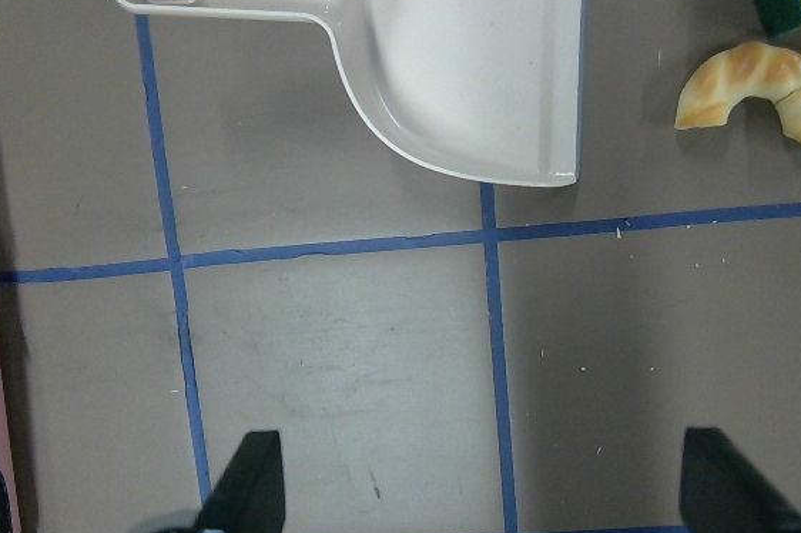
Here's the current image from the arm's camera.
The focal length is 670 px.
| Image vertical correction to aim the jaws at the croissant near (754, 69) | Up |
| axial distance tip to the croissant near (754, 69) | 30.5 cm |
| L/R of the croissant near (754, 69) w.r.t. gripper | Right |
